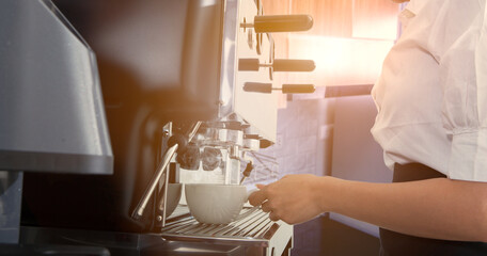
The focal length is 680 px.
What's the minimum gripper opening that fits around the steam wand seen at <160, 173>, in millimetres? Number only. 11
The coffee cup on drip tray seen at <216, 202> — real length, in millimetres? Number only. 114
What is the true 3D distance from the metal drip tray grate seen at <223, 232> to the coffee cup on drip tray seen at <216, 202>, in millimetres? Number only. 59
